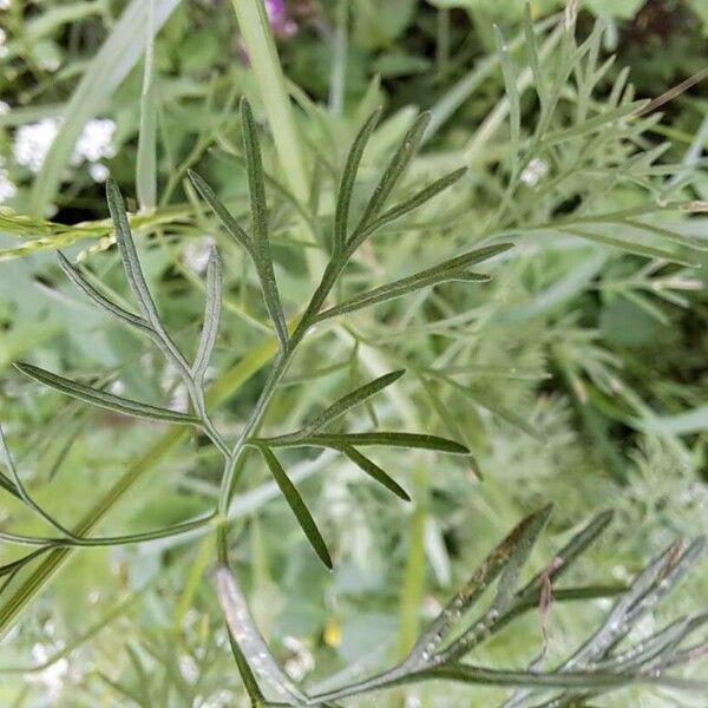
Find the distance between the light green leaflet @ column 103, row 398 and the camera.
a: 0.302 m
b: 1.132 m
c: 0.156 m
d: 0.585 m
c
Tell me the distance from the viewpoint to the white flower cluster @ column 83, row 151.
a: 1.326 m
b: 0.312 m
c: 0.819 m
d: 0.505 m
b
Please tell me whether the surface at column 257, row 26 or the surface at column 571, row 354 is farther from the camera.
a: the surface at column 571, row 354
b: the surface at column 257, row 26
a
What's the depth of the surface at column 203, row 46 in this frame?
a: 0.312 m
b: 0.218 m
a
Can you measure the light green leaflet @ column 103, row 398 to the surface at column 571, row 354?
a: 0.188 m
b: 0.330 m
c: 0.107 m
d: 0.581 m
a
Tell me if the surface at column 233, row 330 is beyond 0.2 m from the camera.
a: No
b: Yes
b
